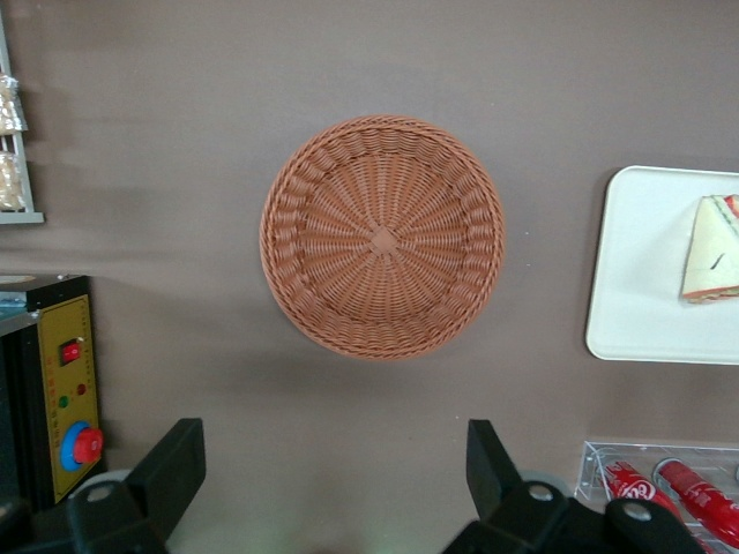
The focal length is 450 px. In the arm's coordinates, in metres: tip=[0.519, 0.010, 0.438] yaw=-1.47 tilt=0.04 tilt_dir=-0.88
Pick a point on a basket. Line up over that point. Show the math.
Basket: at (383, 230)
Spot straight below the gripper: (349, 277)
Gap right in the picture ≈ 0.045 m
Gap up in the picture ≈ 0.060 m
Picture right, in the arm's axes = (cos(yaw), sin(yaw)) = (cos(-1.47), sin(-1.47)) = (0.101, -0.995)
Picture up, in the arm's axes = (-sin(yaw), cos(yaw)) = (0.995, 0.101)
Move = gap right × picture right + gap up × picture up = 0.045 × (0.101, -0.995) + 0.060 × (0.995, 0.101) = (0.064, -0.039) m
Goal = tip + move = (0.519, 0.010) + (0.064, -0.039) = (0.583, -0.029) m
Length of the move = √(0.064² + (-0.039)²) = 0.075 m
Lined up already (within 0.02 m)? 0.075 ≥ 0.02, so no
